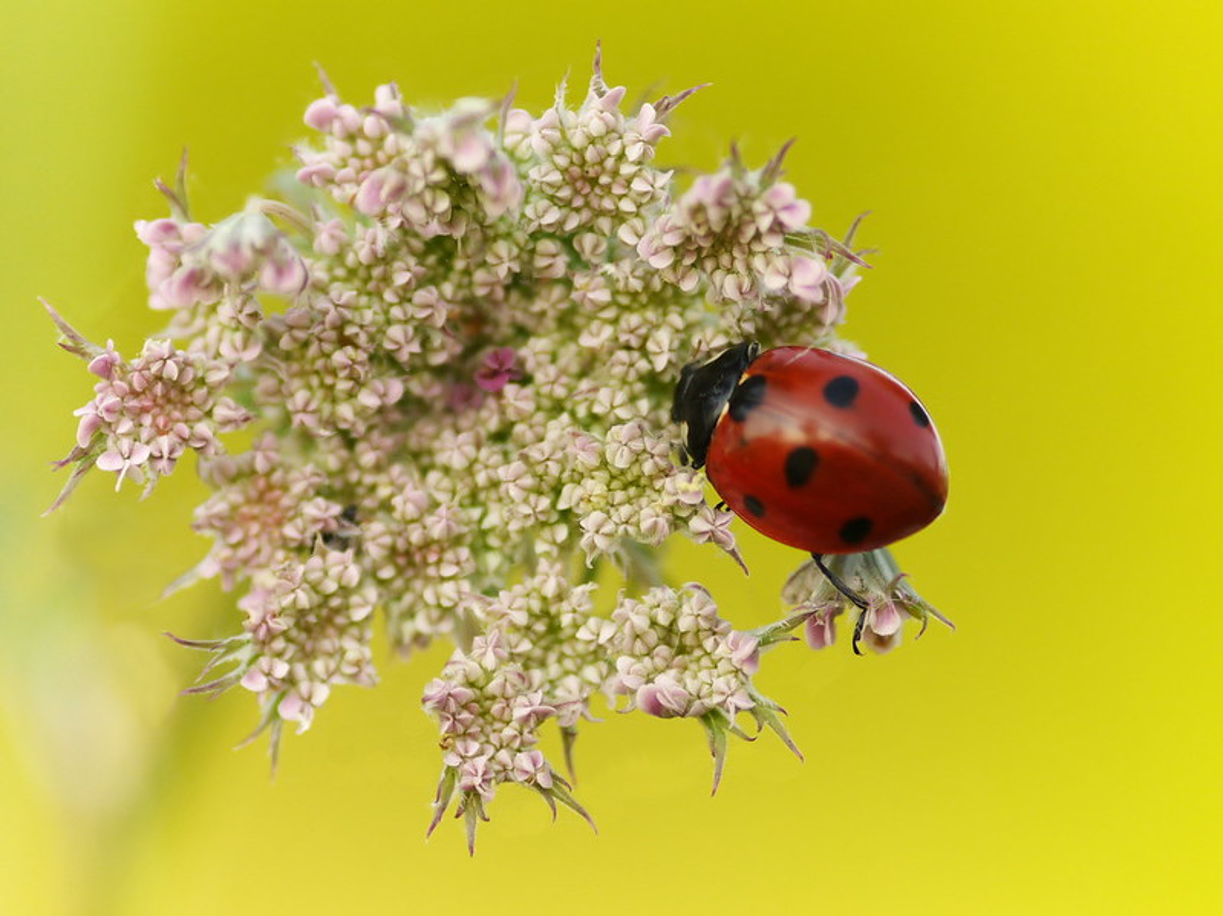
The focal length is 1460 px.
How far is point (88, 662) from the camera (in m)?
0.051
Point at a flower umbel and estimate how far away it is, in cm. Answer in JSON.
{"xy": [476, 418], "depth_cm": 4.0}
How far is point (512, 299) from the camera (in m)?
0.039
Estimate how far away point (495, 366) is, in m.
0.040
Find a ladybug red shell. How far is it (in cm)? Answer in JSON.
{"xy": [813, 446], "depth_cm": 3.6}
